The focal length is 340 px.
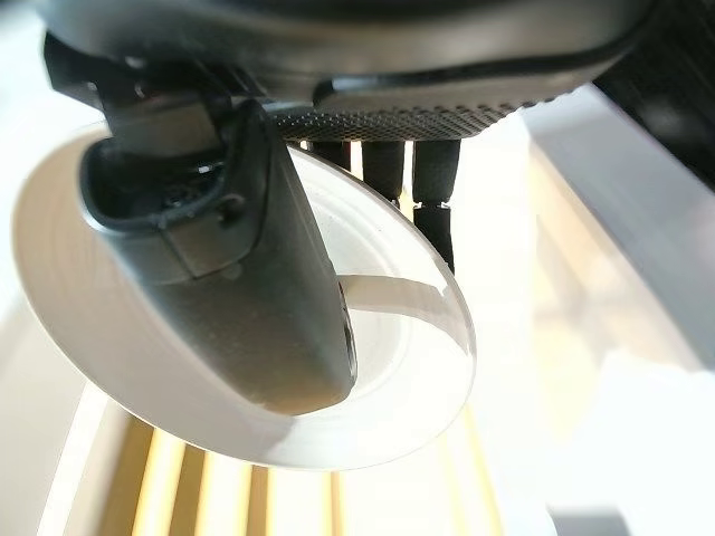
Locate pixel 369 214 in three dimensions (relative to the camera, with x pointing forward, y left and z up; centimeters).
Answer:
(11.7, -0.4, 2.2)

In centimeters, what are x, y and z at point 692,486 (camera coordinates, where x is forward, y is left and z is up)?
(17.4, -17.7, -10.9)

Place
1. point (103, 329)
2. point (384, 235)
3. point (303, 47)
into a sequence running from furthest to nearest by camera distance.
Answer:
point (103, 329), point (384, 235), point (303, 47)

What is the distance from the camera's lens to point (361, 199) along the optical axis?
0.11 m

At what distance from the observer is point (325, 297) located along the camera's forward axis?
8.3 cm

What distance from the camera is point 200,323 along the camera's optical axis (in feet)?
0.21

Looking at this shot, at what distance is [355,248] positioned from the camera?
0.429 ft

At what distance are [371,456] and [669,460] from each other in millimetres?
170

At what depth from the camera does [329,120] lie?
68mm

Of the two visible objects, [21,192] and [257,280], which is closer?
[257,280]

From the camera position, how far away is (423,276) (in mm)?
126

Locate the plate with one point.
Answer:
[402,370]

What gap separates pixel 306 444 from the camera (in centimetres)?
18.9

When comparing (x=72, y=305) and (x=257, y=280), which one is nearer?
(x=257, y=280)

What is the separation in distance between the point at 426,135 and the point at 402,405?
0.13 metres

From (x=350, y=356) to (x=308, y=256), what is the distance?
0.162ft

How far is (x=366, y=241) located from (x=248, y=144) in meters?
0.08

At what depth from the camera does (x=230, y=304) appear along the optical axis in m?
0.06
